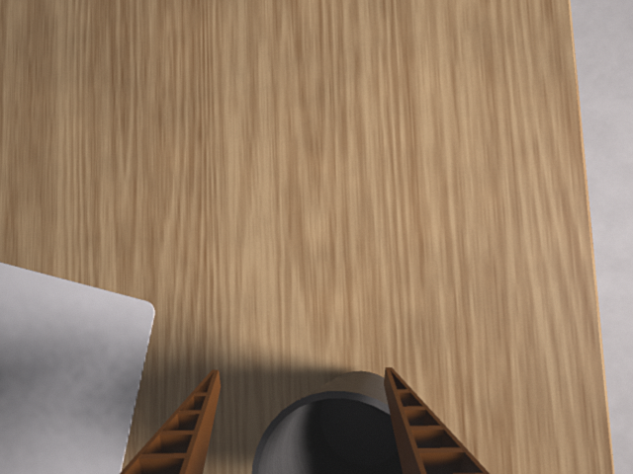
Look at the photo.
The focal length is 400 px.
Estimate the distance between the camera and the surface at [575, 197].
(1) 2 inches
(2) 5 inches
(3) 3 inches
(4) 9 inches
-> 4
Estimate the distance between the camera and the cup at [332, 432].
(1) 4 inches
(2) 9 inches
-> 2
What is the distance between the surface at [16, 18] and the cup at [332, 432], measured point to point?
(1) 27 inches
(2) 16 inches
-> 2
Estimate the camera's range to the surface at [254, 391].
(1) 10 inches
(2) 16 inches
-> 1
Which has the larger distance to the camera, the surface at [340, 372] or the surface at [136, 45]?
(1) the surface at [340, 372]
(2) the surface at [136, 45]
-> 2
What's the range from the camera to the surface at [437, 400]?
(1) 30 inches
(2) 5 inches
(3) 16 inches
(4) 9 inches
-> 4
